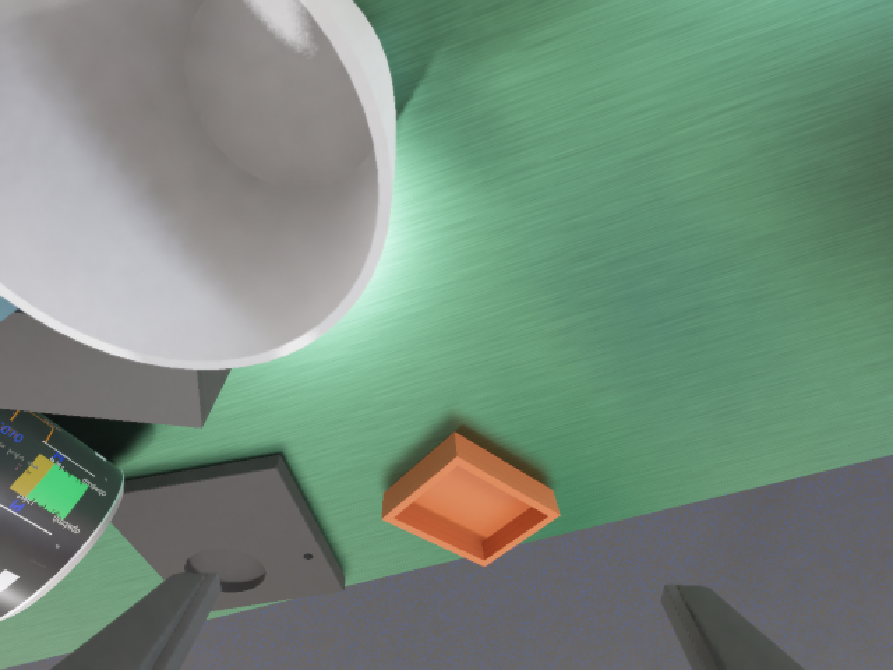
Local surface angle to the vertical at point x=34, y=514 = 26 deg
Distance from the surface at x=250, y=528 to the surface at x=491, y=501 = 0.136 m
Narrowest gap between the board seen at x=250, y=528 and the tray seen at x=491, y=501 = 0.044 m
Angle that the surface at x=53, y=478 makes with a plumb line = 3 deg
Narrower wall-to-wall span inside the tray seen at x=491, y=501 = 0.052 m
